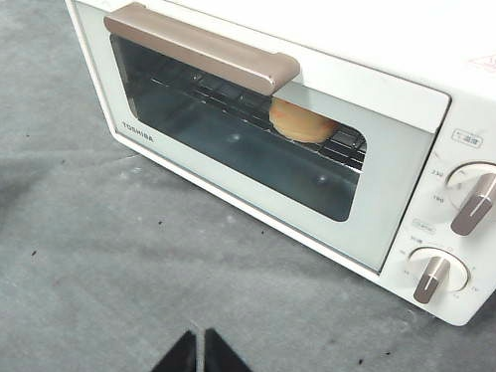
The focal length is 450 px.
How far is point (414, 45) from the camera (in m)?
0.220
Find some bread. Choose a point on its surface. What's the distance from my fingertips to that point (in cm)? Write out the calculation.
Where the fingertips would meet: at (201, 345), depth ~ 12.3 cm
Bread: at (294, 121), depth ~ 33.9 cm
Forward = object depth - fingertip depth = 33.9 - 12.3 = 21.6 cm
Right of the fingertips ~ 7.2 cm
Down from the fingertips ~ -11.7 cm
Distance = sqrt(forward**2 + right**2 + down**2) = sqrt(21.6**2 + 7.2**2 + (-11.7)**2) = 25.6 cm
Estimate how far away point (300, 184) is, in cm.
42.9
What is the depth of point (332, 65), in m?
0.237
